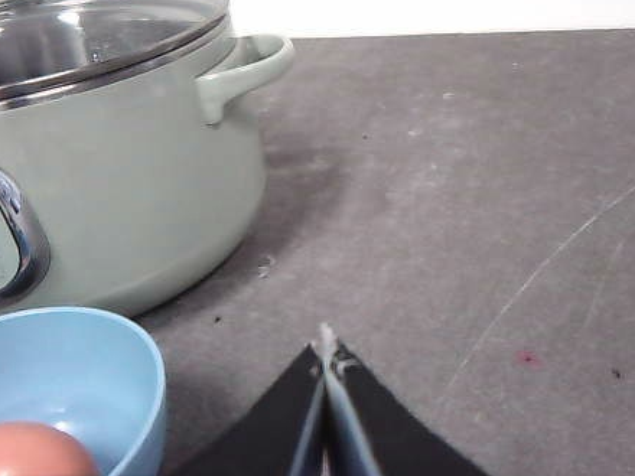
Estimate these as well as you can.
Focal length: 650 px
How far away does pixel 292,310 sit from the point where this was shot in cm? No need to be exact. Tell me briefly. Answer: Approximately 35 cm.
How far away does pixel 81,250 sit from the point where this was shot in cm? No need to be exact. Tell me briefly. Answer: Approximately 30 cm.
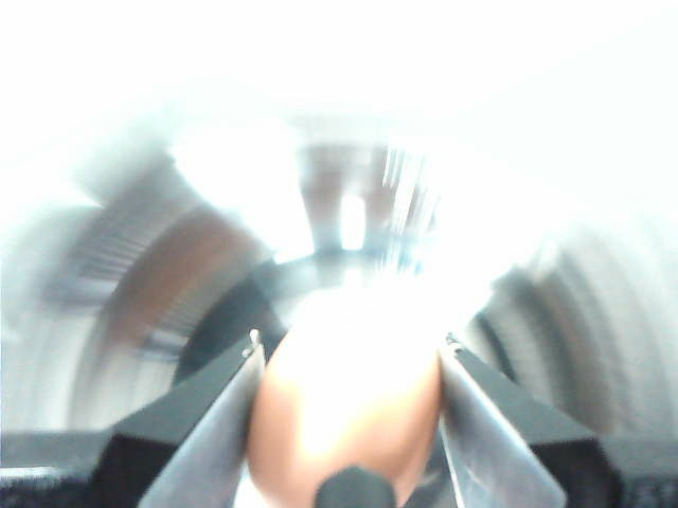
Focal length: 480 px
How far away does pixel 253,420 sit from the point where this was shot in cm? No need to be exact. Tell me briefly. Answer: Approximately 11 cm.
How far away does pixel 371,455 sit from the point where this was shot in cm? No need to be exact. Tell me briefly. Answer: Approximately 9 cm.
